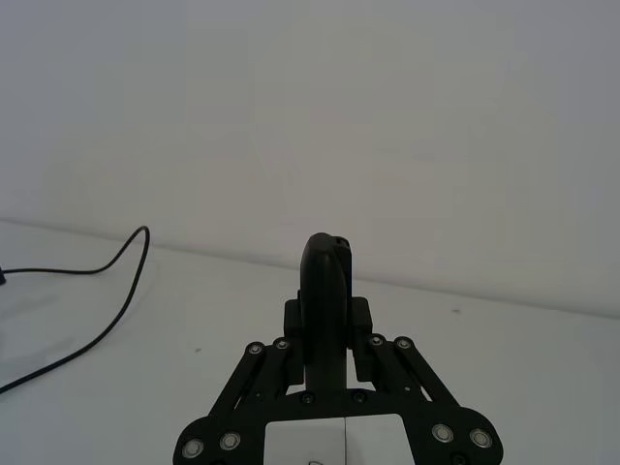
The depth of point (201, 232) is 52.8 cm.
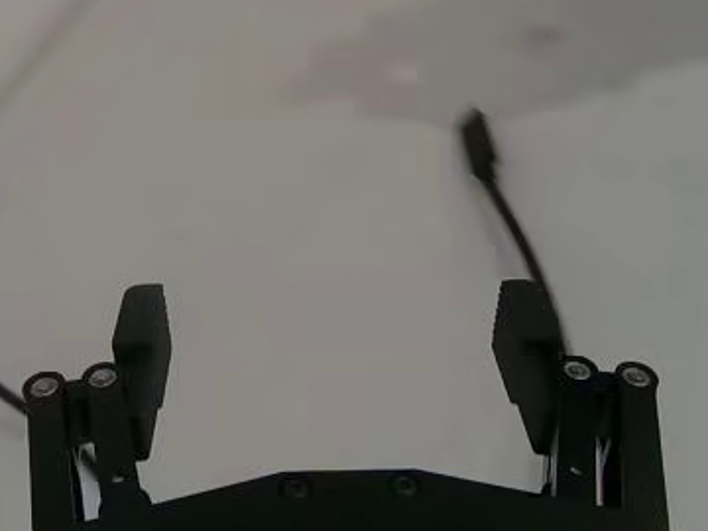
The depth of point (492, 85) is 33.6 cm.
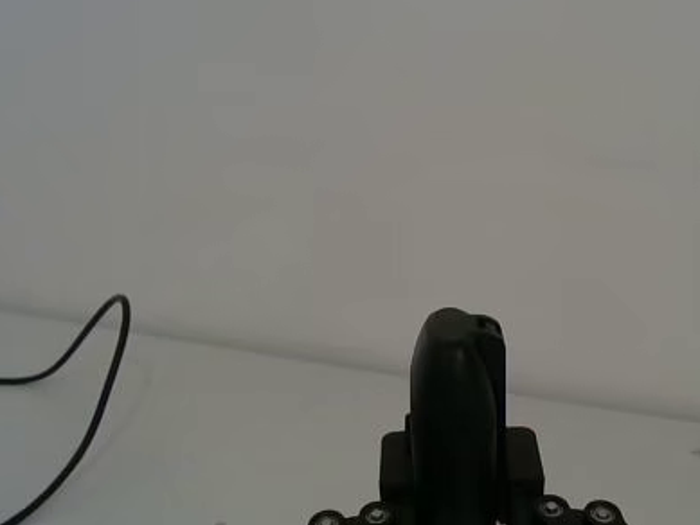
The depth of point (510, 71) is 41.7 cm.
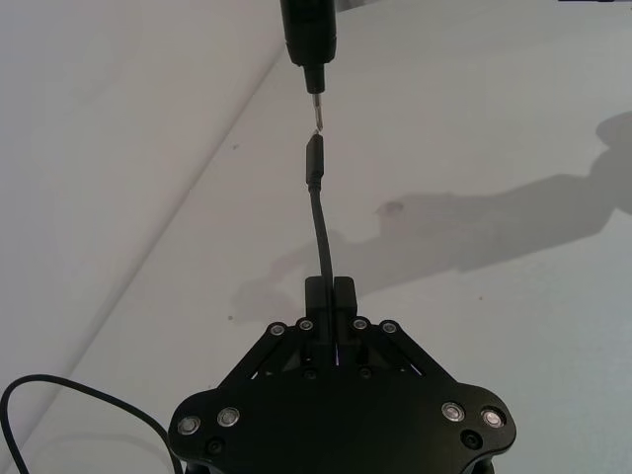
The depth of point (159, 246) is 44.1 cm.
